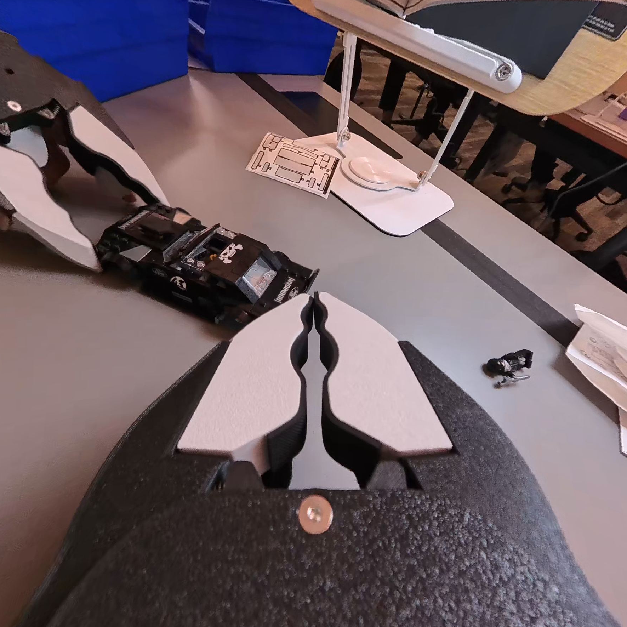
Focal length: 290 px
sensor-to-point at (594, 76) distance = 222 mm
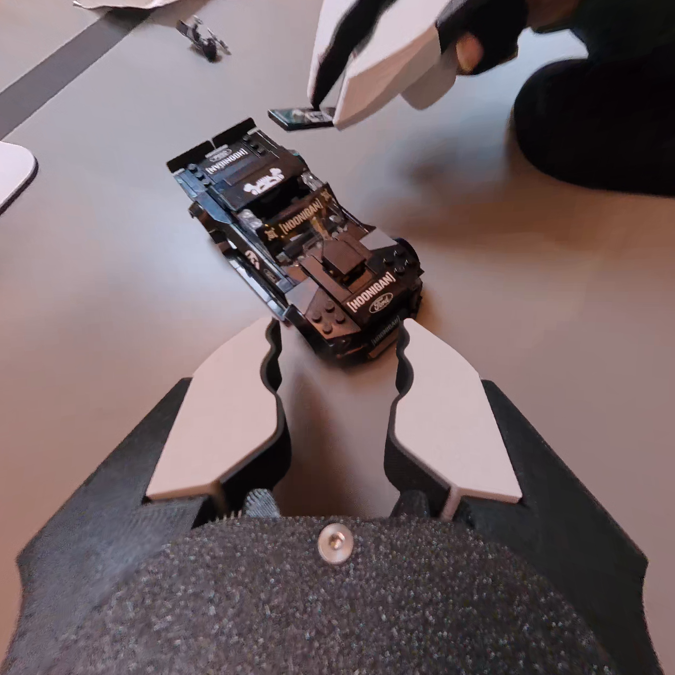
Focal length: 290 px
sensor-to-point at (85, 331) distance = 171 mm
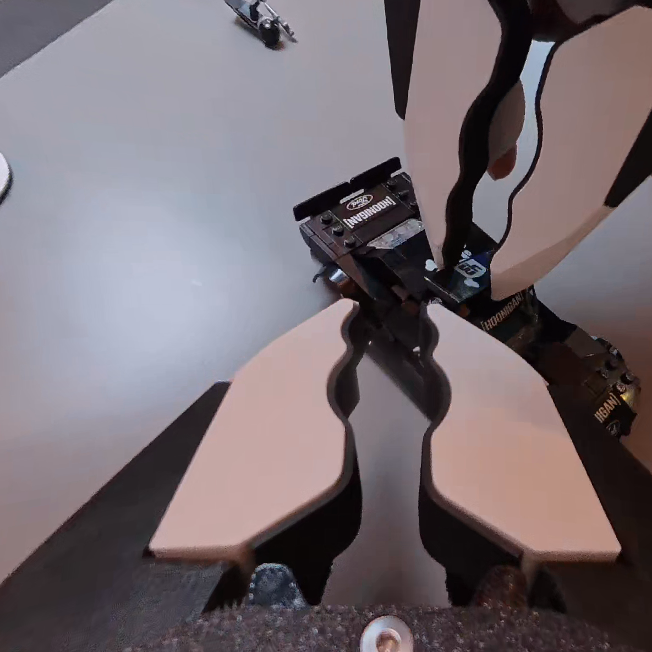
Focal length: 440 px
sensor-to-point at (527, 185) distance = 119 mm
